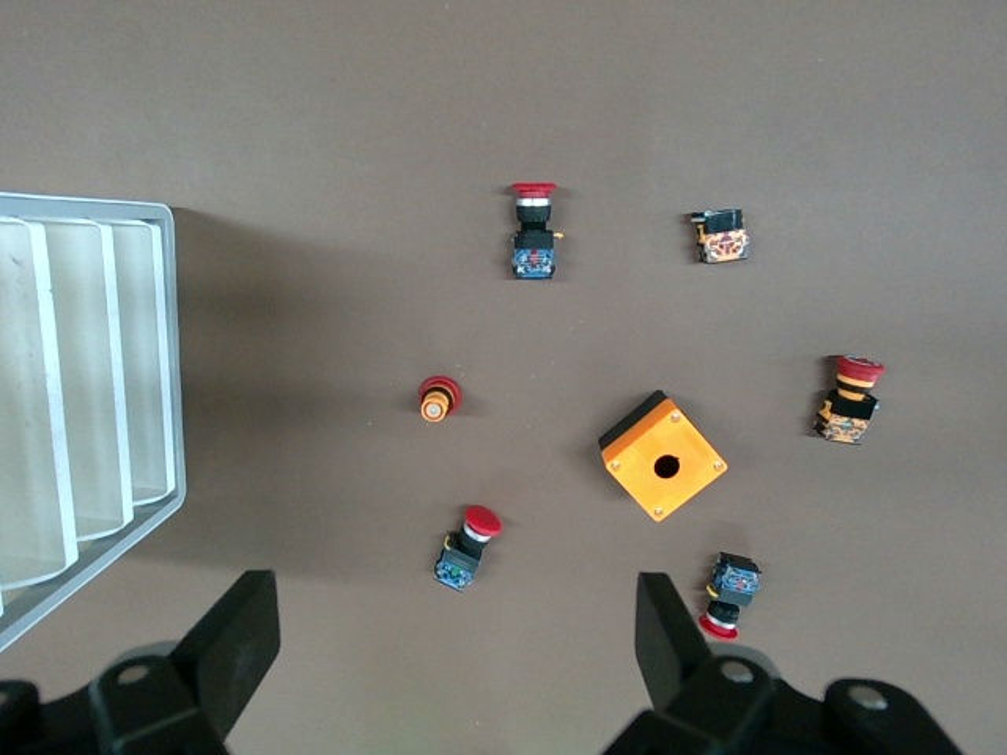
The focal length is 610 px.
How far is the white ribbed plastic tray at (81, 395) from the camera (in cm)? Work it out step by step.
True size ~ 28.8 cm
Opposite edges: (92, 198), (92, 578)
Size in the image = 578 - 198 = 380 px
Distance = focal length * true size / size in the image = 610 * 28.8 / 380 = 46.2 cm
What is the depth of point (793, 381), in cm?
55.8
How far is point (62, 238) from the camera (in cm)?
42.2
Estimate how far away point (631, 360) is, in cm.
55.7
